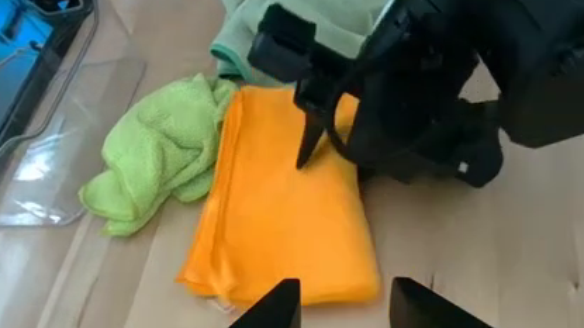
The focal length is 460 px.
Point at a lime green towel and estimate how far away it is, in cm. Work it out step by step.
Location: (161, 145)
Edges: (121, 235), (202, 74)
Span in the image = sqrt((202 - 121)^2 + (235 - 74)^2) = 180 px
True span ≈ 16.6 cm
Distance from the camera = focal length * true span / span in the image = 460 * 16.6 / 180 = 42.4 cm
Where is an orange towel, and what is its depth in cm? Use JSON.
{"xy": [283, 230], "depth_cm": 35.0}
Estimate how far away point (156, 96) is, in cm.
42.7
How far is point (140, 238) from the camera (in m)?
0.42
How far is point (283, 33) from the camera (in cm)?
28.4
